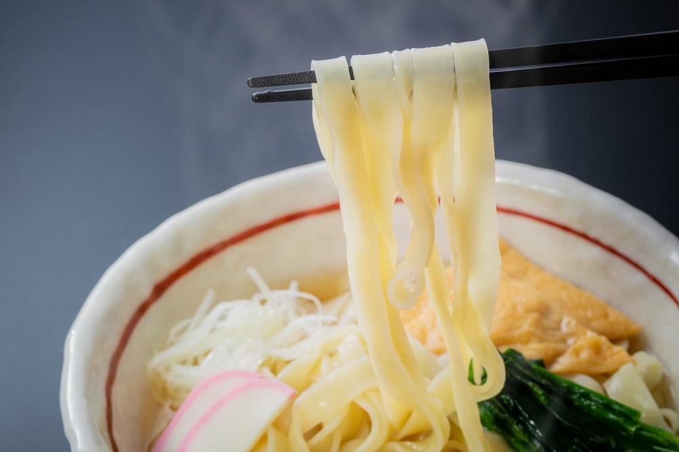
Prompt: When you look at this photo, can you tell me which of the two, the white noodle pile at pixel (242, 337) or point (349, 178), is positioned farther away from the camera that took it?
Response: the white noodle pile at pixel (242, 337)

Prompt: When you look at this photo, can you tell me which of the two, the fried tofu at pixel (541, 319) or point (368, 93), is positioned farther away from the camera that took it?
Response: the fried tofu at pixel (541, 319)

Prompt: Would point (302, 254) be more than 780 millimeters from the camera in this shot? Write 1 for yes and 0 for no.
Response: 0

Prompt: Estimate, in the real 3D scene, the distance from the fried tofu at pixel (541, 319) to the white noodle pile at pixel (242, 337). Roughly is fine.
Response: roughly 10 centimeters

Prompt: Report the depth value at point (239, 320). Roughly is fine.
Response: roughly 34 centimeters

